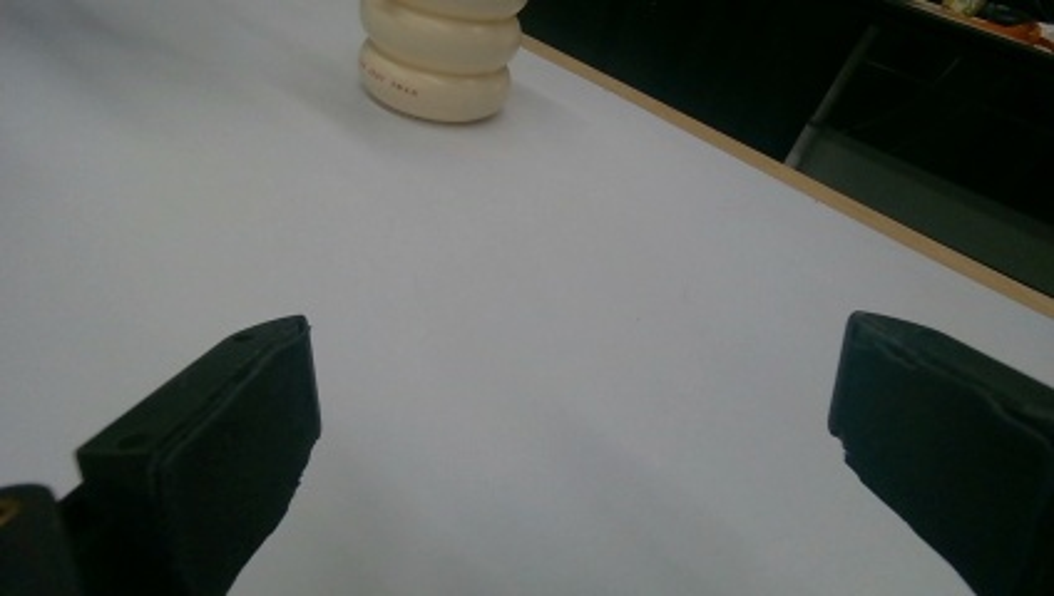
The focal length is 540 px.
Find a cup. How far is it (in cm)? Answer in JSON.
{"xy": [441, 58], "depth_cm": 32.1}
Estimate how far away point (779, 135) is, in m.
1.638
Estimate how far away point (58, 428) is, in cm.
15.4
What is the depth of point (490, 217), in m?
0.286
